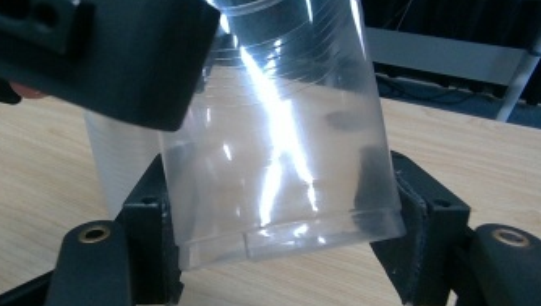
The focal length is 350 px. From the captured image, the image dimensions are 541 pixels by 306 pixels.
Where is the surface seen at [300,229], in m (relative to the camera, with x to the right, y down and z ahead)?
(0.006, 0.015, 0.069)

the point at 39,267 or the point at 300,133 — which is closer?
the point at 300,133

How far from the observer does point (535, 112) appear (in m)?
1.94

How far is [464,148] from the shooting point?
1.272 feet

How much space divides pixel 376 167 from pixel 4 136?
1.260 feet

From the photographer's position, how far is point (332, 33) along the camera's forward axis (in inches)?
3.04

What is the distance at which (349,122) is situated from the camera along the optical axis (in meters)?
0.08

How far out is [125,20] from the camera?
4.9cm

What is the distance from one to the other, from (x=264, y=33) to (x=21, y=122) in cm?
38.4

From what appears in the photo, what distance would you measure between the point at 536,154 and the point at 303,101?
0.42 m

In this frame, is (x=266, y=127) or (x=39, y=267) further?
(x=39, y=267)

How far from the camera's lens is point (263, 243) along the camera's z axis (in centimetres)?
6.8

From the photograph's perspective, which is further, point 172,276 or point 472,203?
point 472,203

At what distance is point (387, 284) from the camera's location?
9.21 inches

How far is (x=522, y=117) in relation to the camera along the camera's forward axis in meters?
1.89

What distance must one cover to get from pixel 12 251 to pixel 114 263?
22.6 centimetres

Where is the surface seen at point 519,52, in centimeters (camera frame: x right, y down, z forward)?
(99.0, -40.1, 148.7)

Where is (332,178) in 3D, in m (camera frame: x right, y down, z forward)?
(0.013, 0.005, 0.073)

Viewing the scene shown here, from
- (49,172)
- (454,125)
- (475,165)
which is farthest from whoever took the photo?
(454,125)

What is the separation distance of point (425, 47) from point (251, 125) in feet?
5.56

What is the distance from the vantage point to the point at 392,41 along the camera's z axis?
1.60m

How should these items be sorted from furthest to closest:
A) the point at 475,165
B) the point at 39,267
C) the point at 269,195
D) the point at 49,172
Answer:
the point at 475,165 > the point at 49,172 > the point at 39,267 > the point at 269,195
